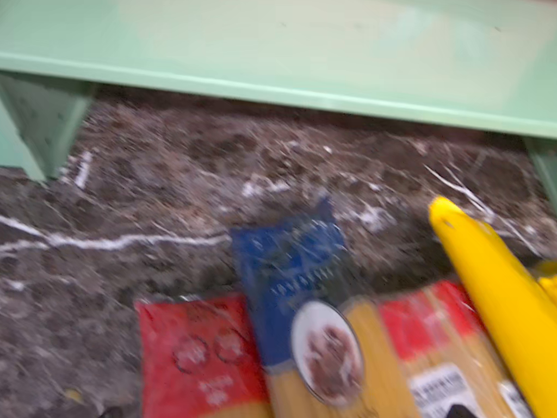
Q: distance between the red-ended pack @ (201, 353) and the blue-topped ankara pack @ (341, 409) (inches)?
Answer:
3.5 inches
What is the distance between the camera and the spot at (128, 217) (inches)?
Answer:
12.3 inches
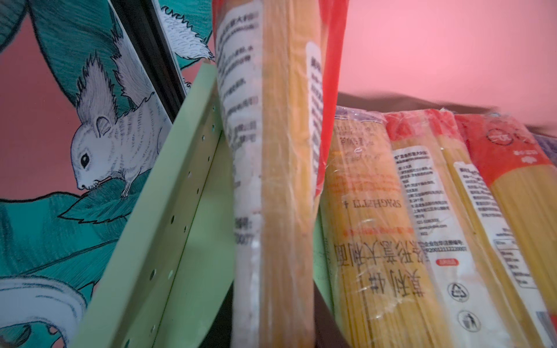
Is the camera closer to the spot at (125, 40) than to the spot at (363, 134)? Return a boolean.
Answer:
false
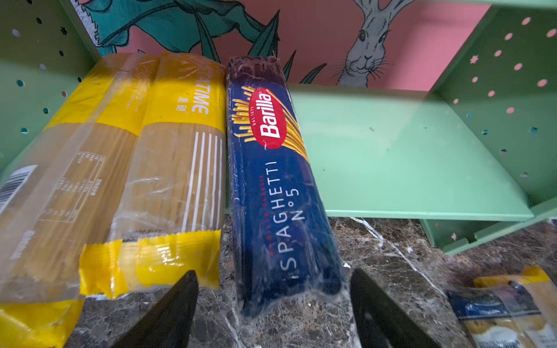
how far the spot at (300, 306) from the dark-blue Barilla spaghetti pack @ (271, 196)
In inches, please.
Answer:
7.0 inches
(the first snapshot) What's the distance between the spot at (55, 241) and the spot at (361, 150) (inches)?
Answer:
11.5 inches
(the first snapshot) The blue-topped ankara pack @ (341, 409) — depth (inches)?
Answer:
7.6 inches
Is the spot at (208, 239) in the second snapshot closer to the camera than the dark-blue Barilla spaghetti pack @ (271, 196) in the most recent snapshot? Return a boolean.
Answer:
false
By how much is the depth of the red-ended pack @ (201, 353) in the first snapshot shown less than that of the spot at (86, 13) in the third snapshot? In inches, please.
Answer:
4.1 inches
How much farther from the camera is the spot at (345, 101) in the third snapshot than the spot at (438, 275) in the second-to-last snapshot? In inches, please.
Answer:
5.1 inches
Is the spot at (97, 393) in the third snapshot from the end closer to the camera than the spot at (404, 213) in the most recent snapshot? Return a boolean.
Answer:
false
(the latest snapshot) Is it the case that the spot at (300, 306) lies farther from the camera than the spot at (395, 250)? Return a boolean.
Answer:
false
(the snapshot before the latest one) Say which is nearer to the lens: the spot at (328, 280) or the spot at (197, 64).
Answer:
the spot at (328, 280)
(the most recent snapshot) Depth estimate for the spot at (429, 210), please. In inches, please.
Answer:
7.1 inches
